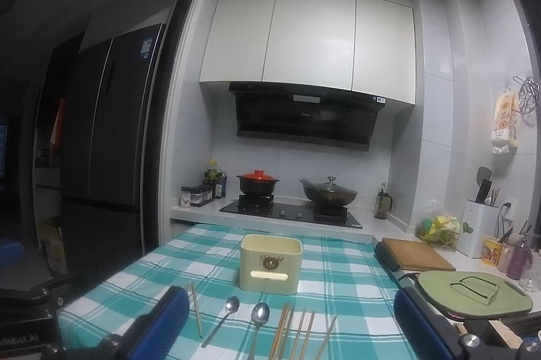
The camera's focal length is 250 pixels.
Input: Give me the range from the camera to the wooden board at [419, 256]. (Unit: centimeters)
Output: 82.2 cm
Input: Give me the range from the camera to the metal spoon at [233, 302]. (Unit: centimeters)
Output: 55.8 cm
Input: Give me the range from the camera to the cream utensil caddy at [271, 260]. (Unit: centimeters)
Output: 62.8 cm
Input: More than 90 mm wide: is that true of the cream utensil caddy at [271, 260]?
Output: yes
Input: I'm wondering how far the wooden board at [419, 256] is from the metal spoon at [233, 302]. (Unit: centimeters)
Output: 67.1 cm
